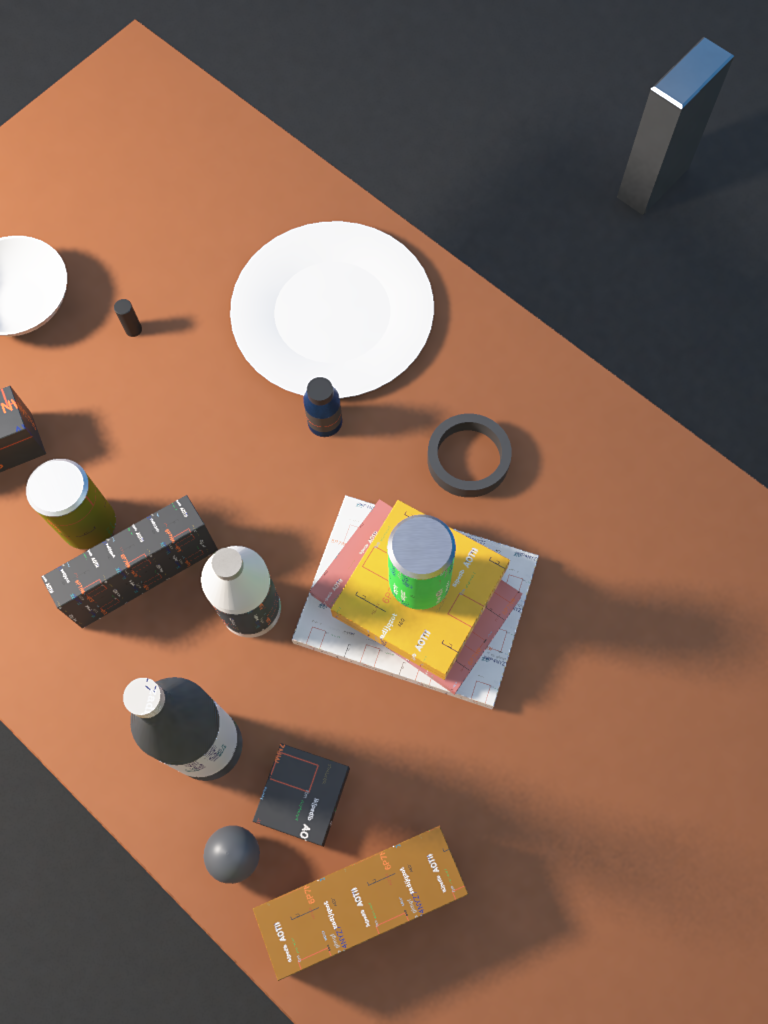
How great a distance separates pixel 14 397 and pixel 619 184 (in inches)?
57.73

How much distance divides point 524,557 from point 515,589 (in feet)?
0.155

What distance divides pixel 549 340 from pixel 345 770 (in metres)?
0.581

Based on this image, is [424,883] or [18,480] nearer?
[424,883]

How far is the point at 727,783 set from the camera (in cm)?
108.6

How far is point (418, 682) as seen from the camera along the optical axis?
1113 mm

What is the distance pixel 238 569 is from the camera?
99.3 centimetres

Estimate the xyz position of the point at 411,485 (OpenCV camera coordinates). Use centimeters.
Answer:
(3.3, -3.1, 120.9)

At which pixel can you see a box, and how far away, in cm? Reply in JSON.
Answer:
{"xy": [301, 794], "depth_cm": 106.2}

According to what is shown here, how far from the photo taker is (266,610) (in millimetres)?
1087

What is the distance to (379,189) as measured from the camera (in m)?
2.168

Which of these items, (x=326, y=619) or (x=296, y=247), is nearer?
(x=326, y=619)

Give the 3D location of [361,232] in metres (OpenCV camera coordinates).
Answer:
(-0.029, -0.361, 1.317)

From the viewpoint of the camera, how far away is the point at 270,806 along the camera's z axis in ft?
3.472

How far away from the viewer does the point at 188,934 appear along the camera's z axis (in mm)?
1666

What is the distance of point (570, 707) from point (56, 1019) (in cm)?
106.9

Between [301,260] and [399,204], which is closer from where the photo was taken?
[301,260]

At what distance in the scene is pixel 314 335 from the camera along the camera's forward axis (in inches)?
50.24
